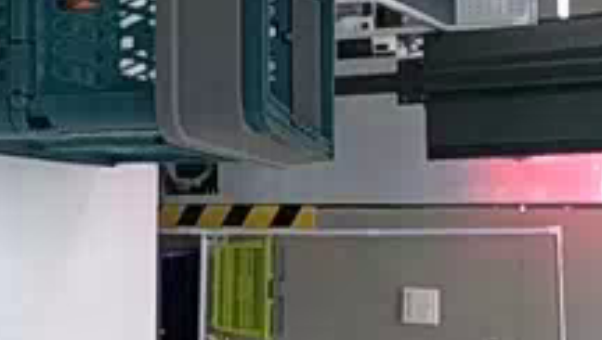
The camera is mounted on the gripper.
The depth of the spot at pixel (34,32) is 324 millimeters.
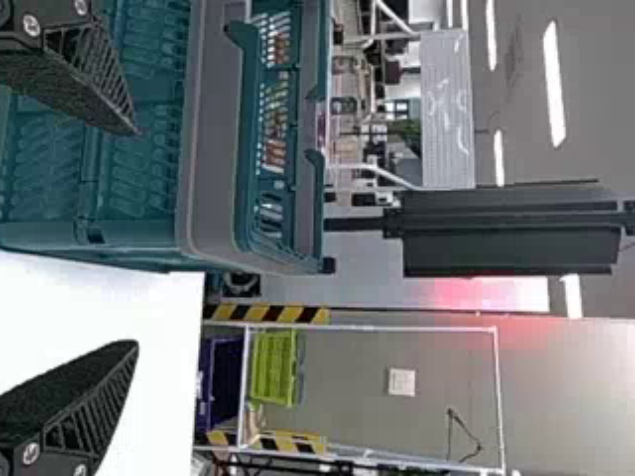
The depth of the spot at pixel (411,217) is 1517 millimeters.
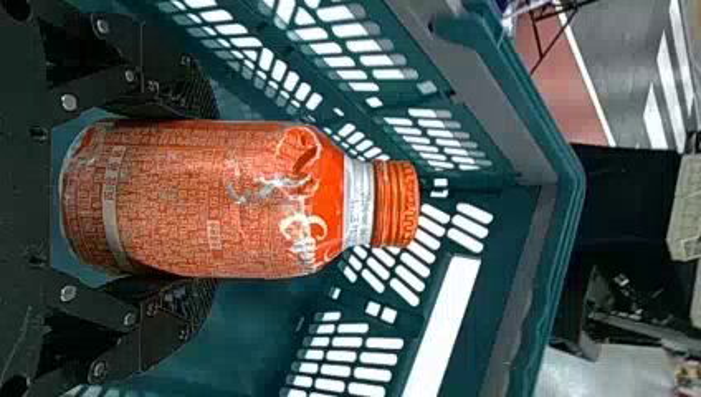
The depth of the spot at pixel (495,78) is 208 millimeters.
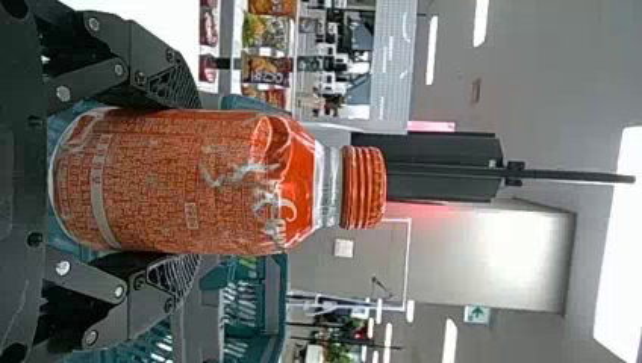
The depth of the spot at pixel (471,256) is 2257 millimeters.
